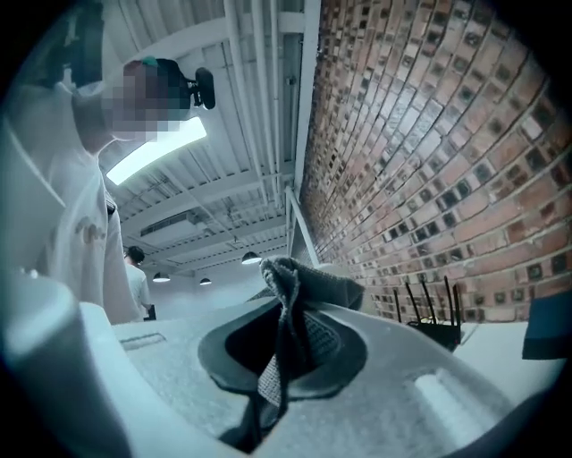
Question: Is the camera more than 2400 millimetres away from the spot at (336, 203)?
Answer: no

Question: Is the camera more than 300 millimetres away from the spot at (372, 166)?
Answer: yes

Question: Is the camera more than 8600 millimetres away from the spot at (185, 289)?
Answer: no

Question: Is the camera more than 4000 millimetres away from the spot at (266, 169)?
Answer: no

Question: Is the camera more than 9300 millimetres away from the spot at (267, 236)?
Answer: no

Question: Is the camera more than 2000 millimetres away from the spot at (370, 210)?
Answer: no

